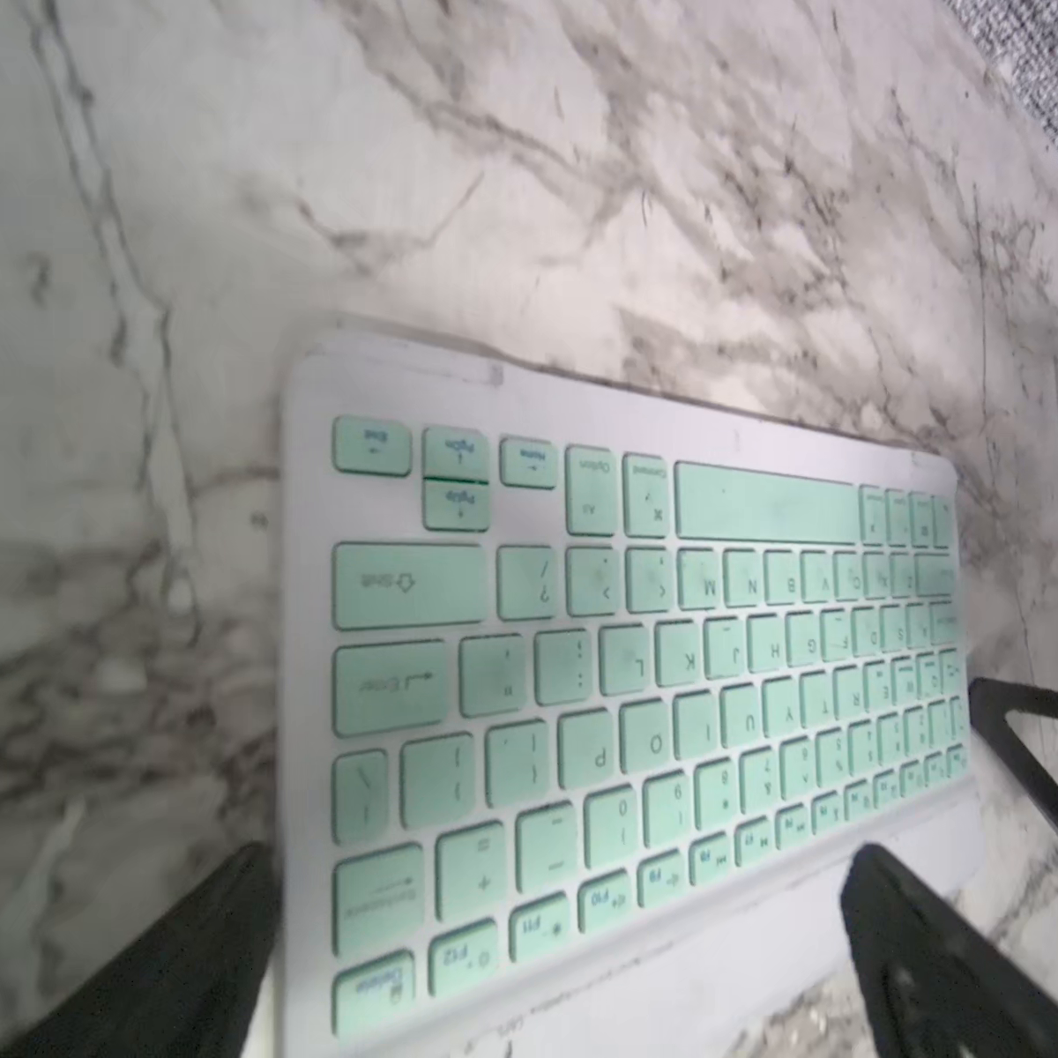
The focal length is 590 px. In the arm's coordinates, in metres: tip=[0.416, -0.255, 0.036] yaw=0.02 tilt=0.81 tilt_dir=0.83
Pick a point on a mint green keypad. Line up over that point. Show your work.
Mint green keypad: at (649, 592)
Going straight down, the gripper lands at: (481, 826)
Gap right in the image ≈ 0.045 m
Gap up in the image ≈ 0.042 m
Image right, in the arm's axes = (cos(yaw), sin(yaw)) = (cos(0.02), sin(0.02)) = (1.000, 0.020)
Image up, in the arm's axes = (-sin(yaw), cos(yaw)) = (-0.020, 1.000)
Move = gap right × image right + gap up × image up = 0.045 × (1.000, 0.020) + 0.042 × (-0.020, 1.000) = (0.044, 0.043) m
Goal = tip + move = (0.416, -0.255) + (0.044, 0.043) = (0.460, -0.212) m
Distance to move = √(0.044² + 0.043²) = 0.062 m
Already lined up (within 0.02 m)? 0.062 ≥ 0.02, so no
